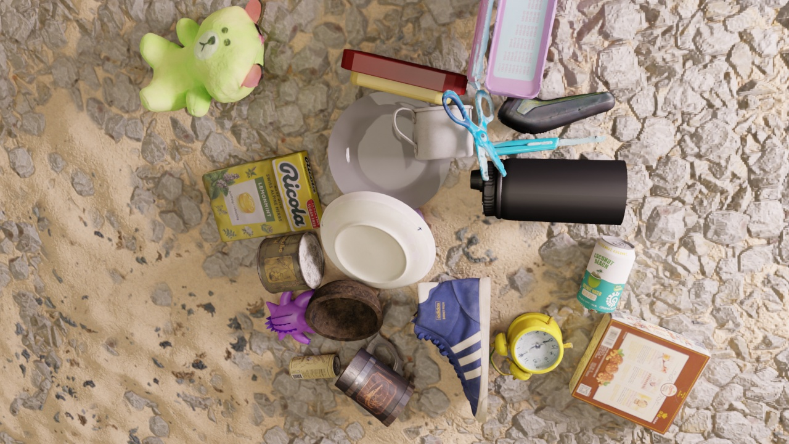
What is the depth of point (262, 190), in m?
0.870
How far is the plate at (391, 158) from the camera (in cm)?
82.4
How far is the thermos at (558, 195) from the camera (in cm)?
76.6
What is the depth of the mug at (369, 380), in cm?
92.0
